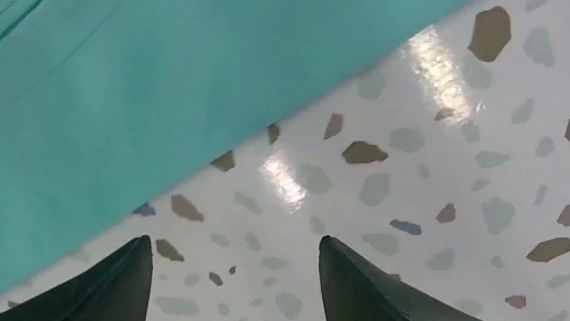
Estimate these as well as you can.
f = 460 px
**Question:** The teal fabric located at column 60, row 61 — how far ahead of the fingertips along the approach axis?
(a) 18.2 cm
(b) 10.7 cm
(c) 52.9 cm
(d) 31.0 cm
**Answer:** b

**Question:** Would a move to the left bring the gripper in line with the teal fabric located at column 60, row 61?
(a) No
(b) Yes
**Answer:** b

